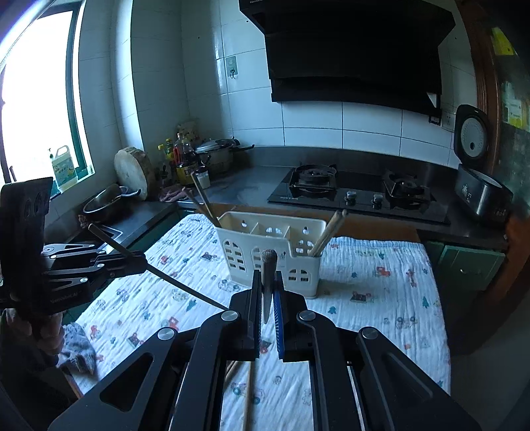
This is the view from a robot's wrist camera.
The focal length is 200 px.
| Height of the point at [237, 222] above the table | 122 mm. |
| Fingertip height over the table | 227 mm. |
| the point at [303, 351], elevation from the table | 255 mm. |
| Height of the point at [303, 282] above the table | 43 mm. |
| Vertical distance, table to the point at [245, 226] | 113 mm. |
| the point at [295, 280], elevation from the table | 47 mm. |
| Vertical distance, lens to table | 325 mm. |
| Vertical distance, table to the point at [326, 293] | 0 mm. |
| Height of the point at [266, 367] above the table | 0 mm. |
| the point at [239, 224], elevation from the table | 117 mm. |
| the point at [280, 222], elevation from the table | 131 mm. |
